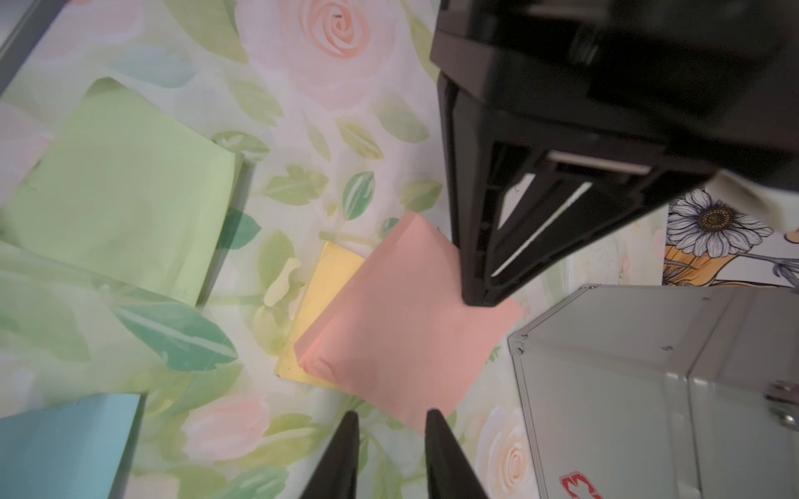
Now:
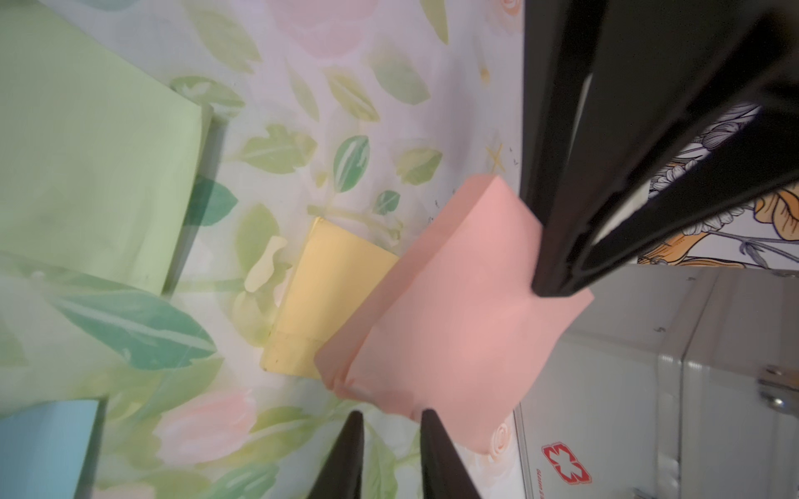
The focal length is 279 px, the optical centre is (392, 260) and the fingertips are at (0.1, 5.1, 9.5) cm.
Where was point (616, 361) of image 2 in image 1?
[624, 381]
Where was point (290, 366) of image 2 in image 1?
[300, 374]
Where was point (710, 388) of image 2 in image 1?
[719, 405]
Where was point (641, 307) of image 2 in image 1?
[651, 327]
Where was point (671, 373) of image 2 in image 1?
[678, 391]
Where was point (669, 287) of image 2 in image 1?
[684, 307]
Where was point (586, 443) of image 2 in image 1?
[603, 472]
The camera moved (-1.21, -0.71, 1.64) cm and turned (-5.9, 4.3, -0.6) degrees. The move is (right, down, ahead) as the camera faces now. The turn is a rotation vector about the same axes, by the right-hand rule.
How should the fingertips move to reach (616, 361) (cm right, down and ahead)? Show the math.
Same point in image 1: (624, 381)
Lens distortion: small
Corrected for the turn = (624, 381) rotated by (5.9, -4.3, 0.6) degrees = (582, 345)
Shift in x = 582 - 616 = -34 px
Pixels from centre = 582 - 392 = 190 px
Depth = (focal length * move right - pixels from centre * move ahead) / shift = (279 * (-1.21) - 190 * 1.64) / (-34) = (-337.59 - 311.6) / (-34) = -649.19 / (-34) = 19.1 cm
Right of the camera: about 15.3 cm
Down from the camera: about 6.5 cm
From the fingertips = (right, down, depth) - fingertips = (15.3, 6.5, 19.1) - (0.1, 5.1, 9.5) = (15.2, 1.4, 9.6) cm
Would closing now pinch that exact spot? no
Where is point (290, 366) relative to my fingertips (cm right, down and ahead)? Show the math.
Same point in image 1: (300, 374)
Lens distortion: small
Corrected for the turn = (300, 374) rotated by (5.9, -4.3, 0.6) degrees = (279, 343)
Shift in y = 343 - 366 = -23 px
Pixels from centre = 343 - 260 = 83 px
Depth = (focal length * move down - pixels from centre * move ahead) / shift = (279 * (-0.71) - 83 * 1.64) / (-23) = (-198.09 - 136.12) / (-23) = -334.21 / (-23) = 14.5 cm
Right of the camera: about -5.3 cm
Down from the camera: about 5.1 cm
From the fingertips = (right, down, depth) - fingertips = (-5.3, 5.1, 14.5) - (0.1, 5.1, 9.5) = (-5.4, 0.0, 5.0) cm
Would closing now pinch that exact spot? no
